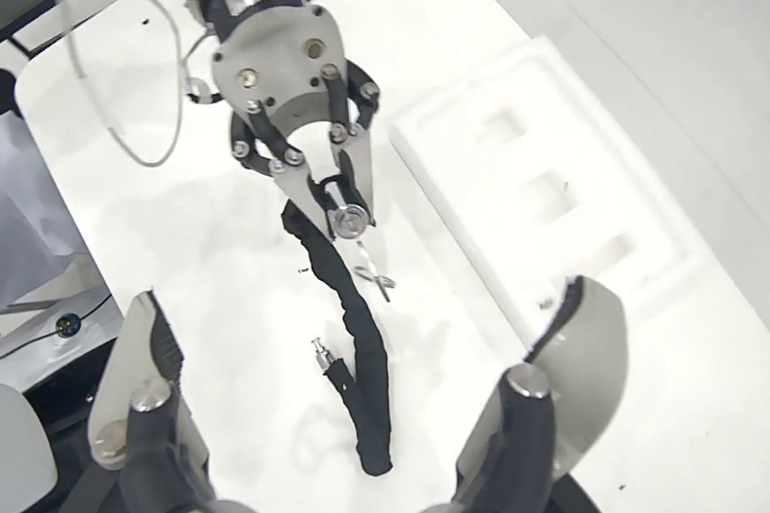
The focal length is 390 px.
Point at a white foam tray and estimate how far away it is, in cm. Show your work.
Location: (541, 186)
Endpoints: (466, 253), (633, 143)
Apparent span = sqrt((633 - 466)**2 + (253 - 143)**2) = 200 px
Real span ~ 22.1 cm
Depth = focal length * real span / apparent span = 390 * 22.1 / 200 = 43.1 cm
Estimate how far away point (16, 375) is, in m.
0.696
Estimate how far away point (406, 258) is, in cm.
44.2
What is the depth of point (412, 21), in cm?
48.0
